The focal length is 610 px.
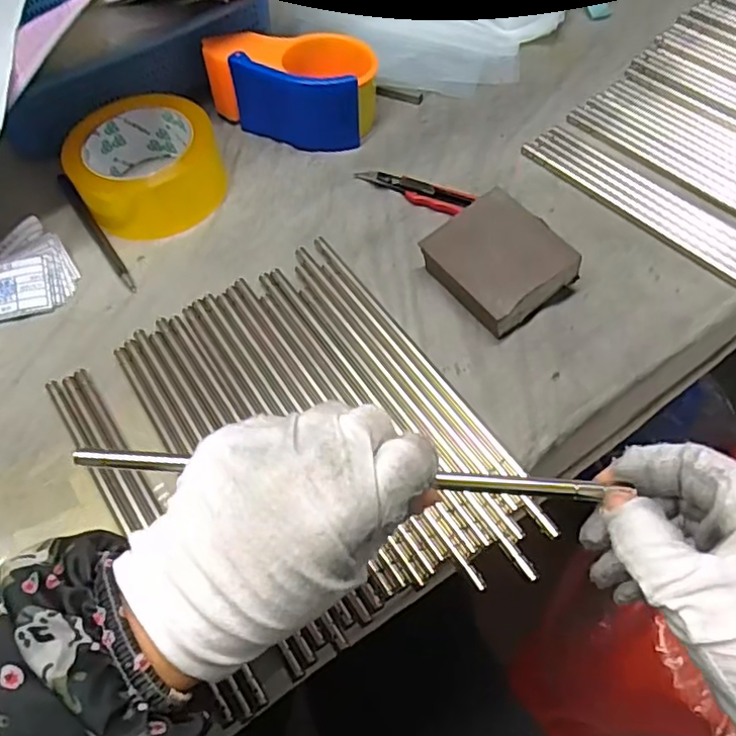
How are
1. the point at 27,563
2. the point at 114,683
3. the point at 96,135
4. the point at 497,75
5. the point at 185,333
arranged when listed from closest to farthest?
1. the point at 114,683
2. the point at 27,563
3. the point at 185,333
4. the point at 96,135
5. the point at 497,75

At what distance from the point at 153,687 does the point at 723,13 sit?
2.055 feet

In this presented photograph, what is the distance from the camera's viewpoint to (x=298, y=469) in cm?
21.2

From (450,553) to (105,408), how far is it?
22.5 centimetres

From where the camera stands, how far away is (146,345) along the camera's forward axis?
397 millimetres

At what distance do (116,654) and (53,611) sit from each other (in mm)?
28

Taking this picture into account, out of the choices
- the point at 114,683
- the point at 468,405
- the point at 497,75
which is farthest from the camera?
the point at 497,75

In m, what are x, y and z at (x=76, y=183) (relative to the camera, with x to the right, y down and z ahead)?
(-0.207, -0.131, 0.434)

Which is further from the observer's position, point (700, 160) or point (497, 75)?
point (497, 75)

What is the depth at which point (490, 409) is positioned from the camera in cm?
36.2

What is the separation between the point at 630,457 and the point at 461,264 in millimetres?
178

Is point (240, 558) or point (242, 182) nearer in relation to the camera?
point (240, 558)

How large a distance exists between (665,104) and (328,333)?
333 mm

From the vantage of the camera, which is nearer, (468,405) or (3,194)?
(468,405)

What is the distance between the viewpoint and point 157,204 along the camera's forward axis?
44.2 cm

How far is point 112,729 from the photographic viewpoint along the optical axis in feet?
0.637

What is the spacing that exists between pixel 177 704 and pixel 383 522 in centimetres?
9.4

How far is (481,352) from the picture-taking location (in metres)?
0.385

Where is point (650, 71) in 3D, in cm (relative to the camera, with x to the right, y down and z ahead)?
(23.2, -24.4, 50.3)

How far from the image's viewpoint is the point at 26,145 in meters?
0.484

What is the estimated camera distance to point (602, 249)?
423 mm

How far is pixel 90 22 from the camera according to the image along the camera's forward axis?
1.417 ft

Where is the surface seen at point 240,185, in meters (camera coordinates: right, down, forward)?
(-0.099, -0.142, 0.475)
